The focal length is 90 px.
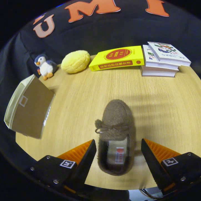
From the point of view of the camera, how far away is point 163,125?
0.671ft

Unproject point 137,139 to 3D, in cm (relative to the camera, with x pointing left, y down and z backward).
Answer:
(-9.6, 12.4, -21.3)

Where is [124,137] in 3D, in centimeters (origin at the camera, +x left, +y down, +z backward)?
(-4.7, 8.8, -17.1)

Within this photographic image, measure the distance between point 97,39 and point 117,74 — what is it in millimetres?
405

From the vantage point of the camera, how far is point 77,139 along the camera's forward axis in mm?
272

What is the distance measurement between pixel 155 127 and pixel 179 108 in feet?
0.37

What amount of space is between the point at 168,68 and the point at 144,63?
0.338 feet

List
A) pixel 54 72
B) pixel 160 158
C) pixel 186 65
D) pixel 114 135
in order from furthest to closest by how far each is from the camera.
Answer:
pixel 54 72 > pixel 186 65 > pixel 114 135 > pixel 160 158

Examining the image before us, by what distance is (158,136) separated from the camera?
194 millimetres

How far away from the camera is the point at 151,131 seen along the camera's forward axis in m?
0.21

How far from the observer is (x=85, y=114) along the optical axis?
1.032ft

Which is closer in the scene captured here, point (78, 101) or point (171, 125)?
point (171, 125)

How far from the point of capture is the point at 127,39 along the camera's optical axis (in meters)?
0.46

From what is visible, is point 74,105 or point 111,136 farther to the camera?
point 74,105

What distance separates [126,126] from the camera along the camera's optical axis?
0.18m

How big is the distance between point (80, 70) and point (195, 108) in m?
0.55

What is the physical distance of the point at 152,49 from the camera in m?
0.32
